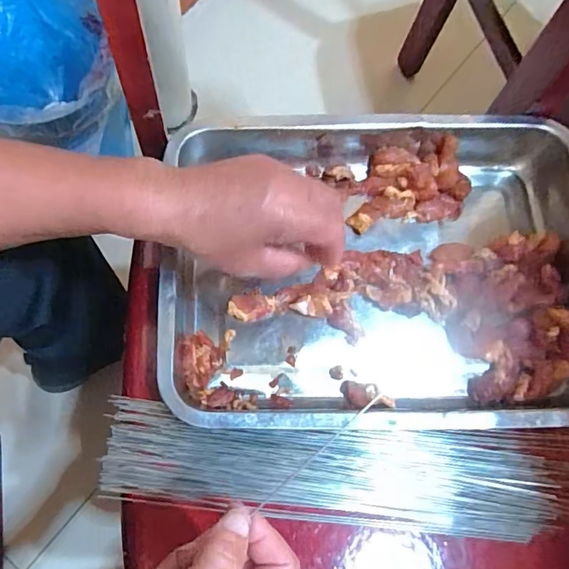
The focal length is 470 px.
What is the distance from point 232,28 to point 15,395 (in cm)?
91.7

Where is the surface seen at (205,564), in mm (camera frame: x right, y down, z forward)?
(-38, 136, 211)

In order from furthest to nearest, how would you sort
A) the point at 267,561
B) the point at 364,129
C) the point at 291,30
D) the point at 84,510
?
the point at 291,30 → the point at 84,510 → the point at 364,129 → the point at 267,561

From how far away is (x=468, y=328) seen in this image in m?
0.397

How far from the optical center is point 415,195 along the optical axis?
0.455 metres

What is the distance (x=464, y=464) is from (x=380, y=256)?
0.178m

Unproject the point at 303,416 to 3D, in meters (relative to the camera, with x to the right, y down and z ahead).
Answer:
(0.013, 0.098, 0.341)

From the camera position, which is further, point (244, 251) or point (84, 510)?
point (84, 510)

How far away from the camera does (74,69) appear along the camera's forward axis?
82.1 centimetres

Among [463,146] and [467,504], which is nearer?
[467,504]

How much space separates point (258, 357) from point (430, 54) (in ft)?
3.252

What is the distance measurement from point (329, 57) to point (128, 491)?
1.071 metres

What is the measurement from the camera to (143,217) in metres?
0.298

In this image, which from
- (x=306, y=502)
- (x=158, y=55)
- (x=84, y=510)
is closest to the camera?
(x=306, y=502)

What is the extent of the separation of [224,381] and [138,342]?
83 mm

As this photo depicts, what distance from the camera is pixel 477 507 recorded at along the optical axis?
362 millimetres

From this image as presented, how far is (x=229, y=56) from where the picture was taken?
1153 mm

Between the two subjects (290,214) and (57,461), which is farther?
(57,461)

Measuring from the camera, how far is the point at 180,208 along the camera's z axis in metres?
0.301

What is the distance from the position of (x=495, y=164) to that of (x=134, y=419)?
0.398 m

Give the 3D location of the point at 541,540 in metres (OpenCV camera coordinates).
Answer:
(0.192, 0.195, 0.365)

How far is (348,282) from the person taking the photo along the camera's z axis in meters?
0.407

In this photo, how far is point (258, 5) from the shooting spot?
115.2 cm
